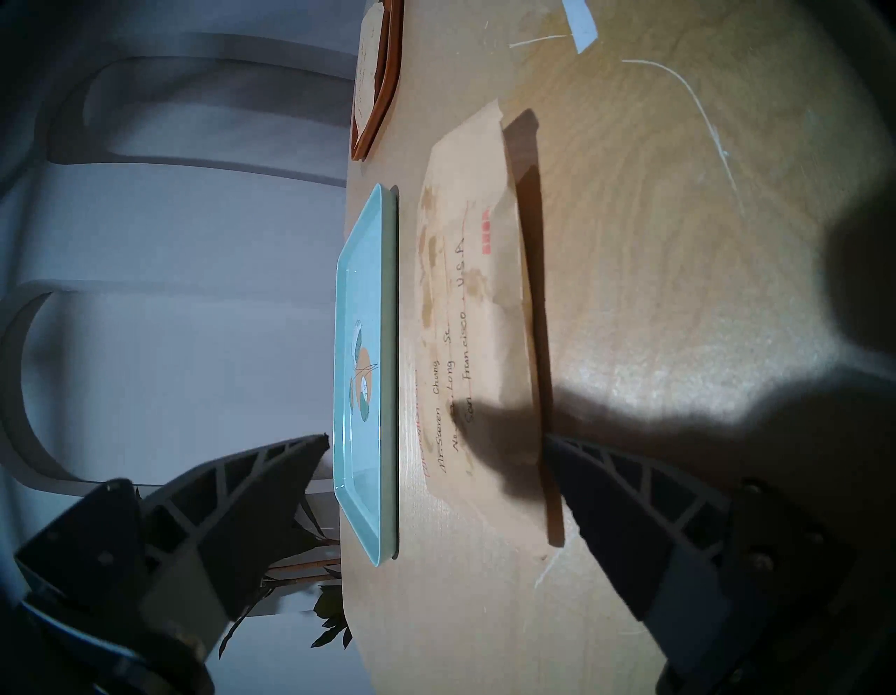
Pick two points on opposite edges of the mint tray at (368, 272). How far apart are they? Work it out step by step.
Real span ≈ 34.4 cm
Opposite edges: (364, 206), (365, 551)
Span in pixels = √((365 - 364)² + (551 - 206)²) = 345 px
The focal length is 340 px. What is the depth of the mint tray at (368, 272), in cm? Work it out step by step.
Depth = focal length × real span / span in pixels = 340 × 34.4 / 345 = 33.9 cm
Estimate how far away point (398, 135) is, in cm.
31.2
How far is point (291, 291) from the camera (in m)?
1.36
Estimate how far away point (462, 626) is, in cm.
17.2
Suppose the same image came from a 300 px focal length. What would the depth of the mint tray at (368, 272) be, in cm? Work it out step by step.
Depth = focal length × real span / span in pixels = 300 × 34.4 / 345 = 29.9 cm
